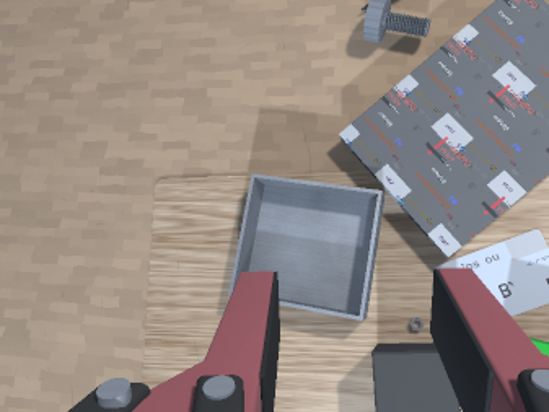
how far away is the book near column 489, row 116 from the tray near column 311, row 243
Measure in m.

0.174 meters

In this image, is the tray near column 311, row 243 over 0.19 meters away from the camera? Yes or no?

yes

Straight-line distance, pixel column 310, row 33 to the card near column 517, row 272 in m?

0.272 meters

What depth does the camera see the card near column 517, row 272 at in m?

0.367 meters

